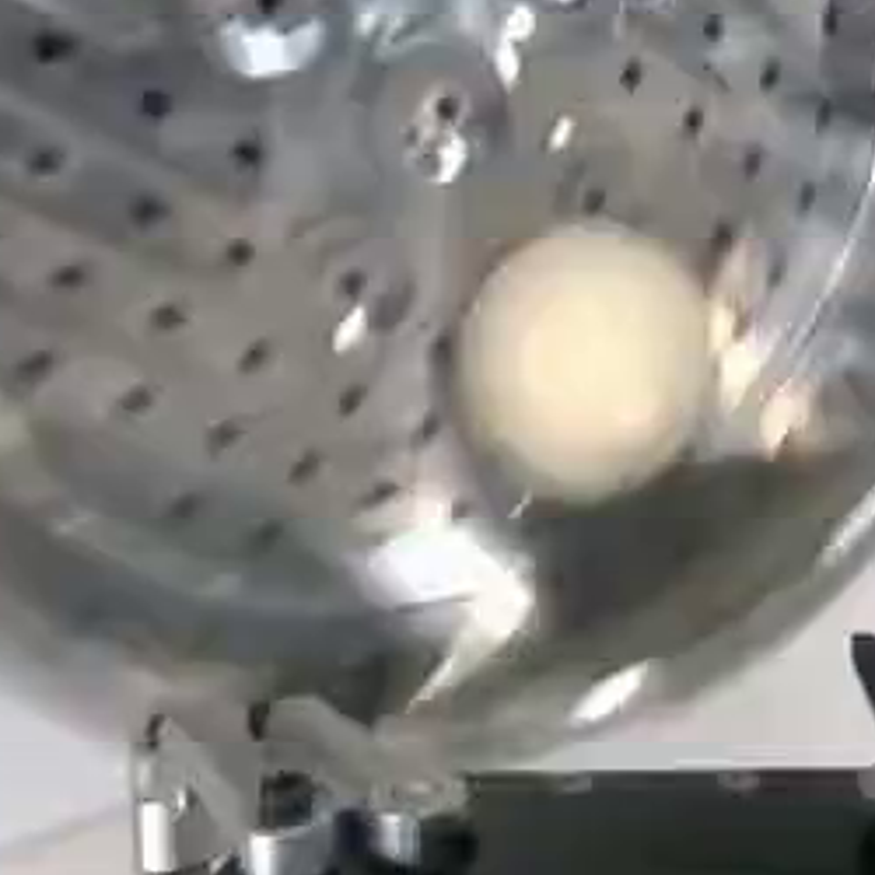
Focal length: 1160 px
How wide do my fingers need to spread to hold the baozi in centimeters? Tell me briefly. roughly 7.4cm
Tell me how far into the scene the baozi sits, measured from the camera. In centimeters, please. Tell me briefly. Approximately 30.7cm.
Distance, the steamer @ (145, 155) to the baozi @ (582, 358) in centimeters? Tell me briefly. About 11.8cm apart.
